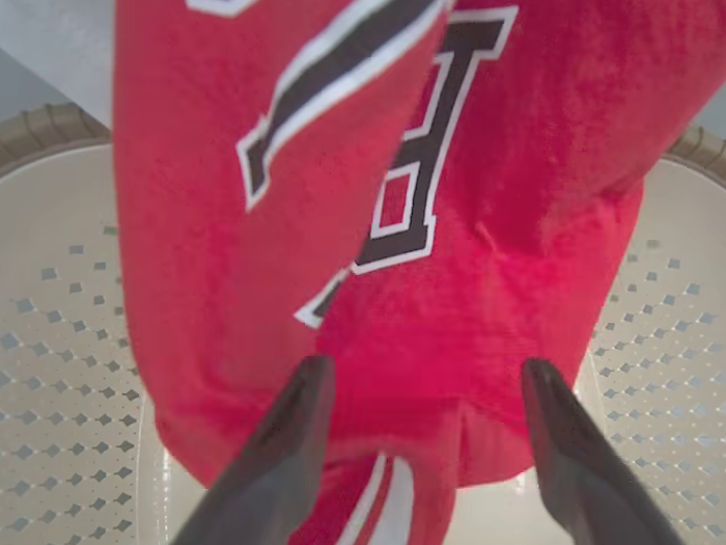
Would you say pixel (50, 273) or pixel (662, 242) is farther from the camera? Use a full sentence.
Between pixel (50, 273) and pixel (662, 242), the greater distance from the camera belongs to pixel (50, 273).
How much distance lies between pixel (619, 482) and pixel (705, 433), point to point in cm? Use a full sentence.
The Euclidean distance from pixel (619, 482) to pixel (705, 433) measures 13.4 centimetres.
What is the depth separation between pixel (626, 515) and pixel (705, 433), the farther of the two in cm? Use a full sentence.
Depth-wise, pixel (705, 433) exceeds pixel (626, 515) by 10.3 centimetres.
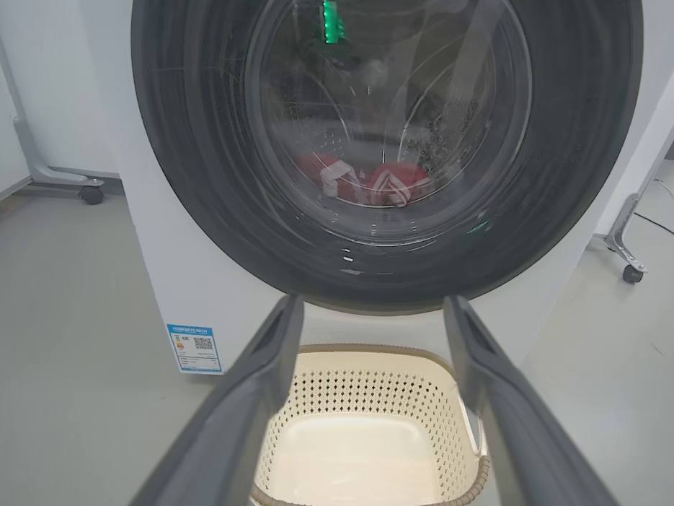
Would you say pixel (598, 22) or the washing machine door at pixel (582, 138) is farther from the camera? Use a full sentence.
Between pixel (598, 22) and the washing machine door at pixel (582, 138), the greater distance from the camera belongs to the washing machine door at pixel (582, 138).
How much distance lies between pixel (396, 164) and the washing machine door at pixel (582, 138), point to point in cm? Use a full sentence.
The Euclidean distance from pixel (396, 164) to the washing machine door at pixel (582, 138) measures 23.0 centimetres.
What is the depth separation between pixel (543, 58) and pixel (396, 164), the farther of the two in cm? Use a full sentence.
Depth-wise, pixel (396, 164) exceeds pixel (543, 58) by 16.9 centimetres.
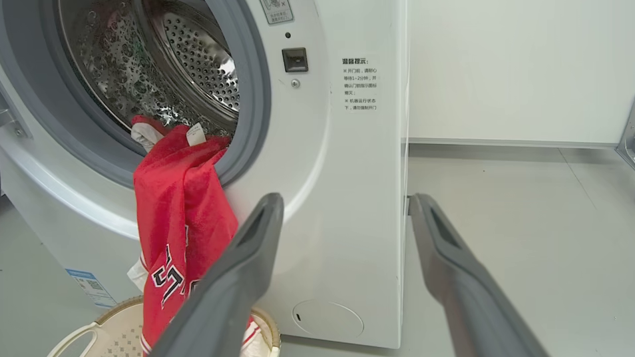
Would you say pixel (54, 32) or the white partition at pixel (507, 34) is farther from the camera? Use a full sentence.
Between pixel (54, 32) and the white partition at pixel (507, 34), the greater distance from the camera belongs to the white partition at pixel (507, 34).
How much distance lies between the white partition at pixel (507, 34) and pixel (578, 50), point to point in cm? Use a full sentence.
The Euclidean distance from the white partition at pixel (507, 34) to pixel (578, 50) measures 16.6 centimetres.
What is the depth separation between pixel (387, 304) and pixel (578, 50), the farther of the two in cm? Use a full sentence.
Depth-wise, pixel (578, 50) exceeds pixel (387, 304) by 28.8 centimetres.
